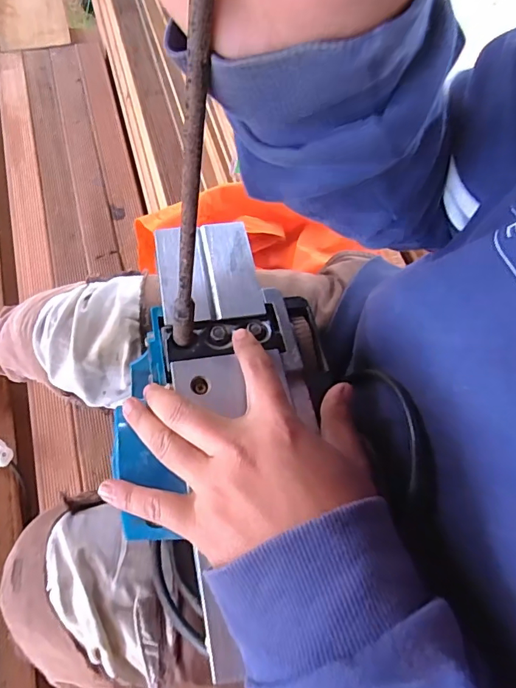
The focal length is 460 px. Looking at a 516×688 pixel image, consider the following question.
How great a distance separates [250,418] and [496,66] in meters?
0.233

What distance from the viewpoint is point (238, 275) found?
350 mm

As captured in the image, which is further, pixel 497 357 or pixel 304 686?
pixel 497 357

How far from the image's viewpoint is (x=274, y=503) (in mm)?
245

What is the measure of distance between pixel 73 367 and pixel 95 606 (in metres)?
0.173

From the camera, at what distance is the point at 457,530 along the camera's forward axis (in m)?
0.283

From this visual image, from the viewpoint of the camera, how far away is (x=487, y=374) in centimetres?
27.0

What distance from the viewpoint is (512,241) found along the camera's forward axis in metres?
0.236

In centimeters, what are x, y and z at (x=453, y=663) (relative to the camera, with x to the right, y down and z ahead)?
(6.7, 11.4, 21.3)

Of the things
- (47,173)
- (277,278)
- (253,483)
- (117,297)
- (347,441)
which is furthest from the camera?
(47,173)

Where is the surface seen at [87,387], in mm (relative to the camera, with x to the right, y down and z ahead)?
(-154, 34, 391)

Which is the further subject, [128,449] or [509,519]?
[128,449]

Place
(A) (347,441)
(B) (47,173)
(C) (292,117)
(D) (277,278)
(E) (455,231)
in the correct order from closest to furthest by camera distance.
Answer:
(C) (292,117) → (A) (347,441) → (E) (455,231) → (D) (277,278) → (B) (47,173)

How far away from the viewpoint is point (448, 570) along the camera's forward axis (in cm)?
28.3

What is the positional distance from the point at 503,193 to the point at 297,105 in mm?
150

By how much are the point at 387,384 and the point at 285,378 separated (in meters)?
0.070

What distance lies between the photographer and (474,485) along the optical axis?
10.94 inches

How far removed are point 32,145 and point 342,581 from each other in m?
1.063

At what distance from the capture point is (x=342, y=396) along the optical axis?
31.8 centimetres

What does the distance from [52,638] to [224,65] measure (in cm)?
39.5

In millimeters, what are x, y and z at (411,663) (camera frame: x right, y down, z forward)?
(51, 115, 210)

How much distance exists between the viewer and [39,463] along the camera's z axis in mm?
729
